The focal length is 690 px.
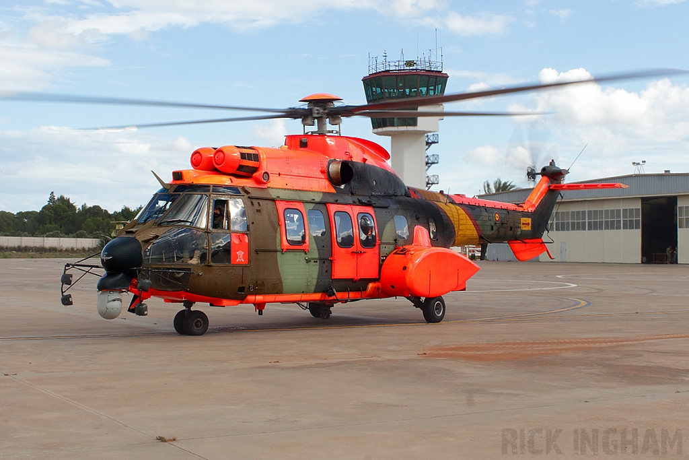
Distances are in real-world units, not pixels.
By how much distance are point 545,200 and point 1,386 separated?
17.5 metres

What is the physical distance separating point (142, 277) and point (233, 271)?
5.68 ft

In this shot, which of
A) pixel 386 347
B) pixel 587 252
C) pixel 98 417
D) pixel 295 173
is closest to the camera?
pixel 98 417

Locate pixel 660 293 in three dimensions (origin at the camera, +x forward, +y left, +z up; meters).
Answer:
(25.69, -11.81, -2.39)

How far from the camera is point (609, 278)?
36.8 m

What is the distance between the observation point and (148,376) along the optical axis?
9.03m

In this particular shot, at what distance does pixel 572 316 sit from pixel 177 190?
1064 cm

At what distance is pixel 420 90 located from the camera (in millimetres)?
55750

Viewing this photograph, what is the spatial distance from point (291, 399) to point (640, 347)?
23.1 feet

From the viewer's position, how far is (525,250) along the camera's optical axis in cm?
2166

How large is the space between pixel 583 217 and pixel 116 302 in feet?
188

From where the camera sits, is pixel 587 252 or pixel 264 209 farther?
pixel 587 252

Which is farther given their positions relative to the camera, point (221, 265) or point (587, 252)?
point (587, 252)

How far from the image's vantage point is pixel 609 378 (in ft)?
29.3

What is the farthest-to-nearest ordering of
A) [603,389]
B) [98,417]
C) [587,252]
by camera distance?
[587,252], [603,389], [98,417]

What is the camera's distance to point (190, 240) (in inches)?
496

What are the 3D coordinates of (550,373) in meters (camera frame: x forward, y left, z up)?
(9.37, -2.81, -1.95)

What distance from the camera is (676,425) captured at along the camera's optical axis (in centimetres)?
650

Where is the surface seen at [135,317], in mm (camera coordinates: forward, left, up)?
(17672, 5372, -2249)

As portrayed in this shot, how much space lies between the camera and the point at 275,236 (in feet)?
45.6

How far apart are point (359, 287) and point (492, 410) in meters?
8.54

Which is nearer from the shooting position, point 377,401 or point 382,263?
point 377,401

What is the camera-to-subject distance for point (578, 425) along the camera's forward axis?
652cm
